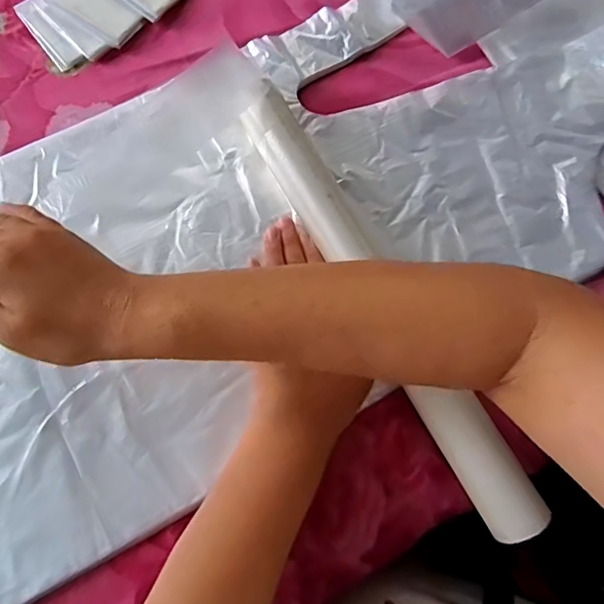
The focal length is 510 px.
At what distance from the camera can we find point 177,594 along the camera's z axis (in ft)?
0.943

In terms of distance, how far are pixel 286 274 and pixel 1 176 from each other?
10.89 inches

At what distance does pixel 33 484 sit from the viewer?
35.8 centimetres

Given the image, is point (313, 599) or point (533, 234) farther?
point (533, 234)

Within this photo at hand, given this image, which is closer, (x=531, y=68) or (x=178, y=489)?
(x=178, y=489)

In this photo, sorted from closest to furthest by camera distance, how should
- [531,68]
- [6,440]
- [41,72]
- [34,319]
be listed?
[34,319], [6,440], [41,72], [531,68]

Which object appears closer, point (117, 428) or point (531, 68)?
point (117, 428)

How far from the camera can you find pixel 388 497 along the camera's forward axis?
0.401 metres

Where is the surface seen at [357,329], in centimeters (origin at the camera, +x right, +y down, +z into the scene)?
(2.6, 1.1, 26.4)

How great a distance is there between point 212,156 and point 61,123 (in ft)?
0.458

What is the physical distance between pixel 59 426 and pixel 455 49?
453mm

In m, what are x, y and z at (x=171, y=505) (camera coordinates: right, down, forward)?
(-0.092, 0.135, 0.368)

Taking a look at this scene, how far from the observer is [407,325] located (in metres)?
0.262

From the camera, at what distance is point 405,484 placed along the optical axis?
402mm

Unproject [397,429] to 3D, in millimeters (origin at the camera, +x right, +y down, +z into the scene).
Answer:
(64, 86, 402)

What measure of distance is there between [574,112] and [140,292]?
15.71 inches

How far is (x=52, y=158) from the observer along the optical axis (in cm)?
38.7

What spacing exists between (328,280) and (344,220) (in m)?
0.128

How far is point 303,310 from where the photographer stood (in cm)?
26.3

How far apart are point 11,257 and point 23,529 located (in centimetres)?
21.0

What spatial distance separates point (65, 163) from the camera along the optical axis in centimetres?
38.5

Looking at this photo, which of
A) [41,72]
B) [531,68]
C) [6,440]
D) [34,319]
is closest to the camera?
[34,319]

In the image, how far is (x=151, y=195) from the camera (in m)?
0.394
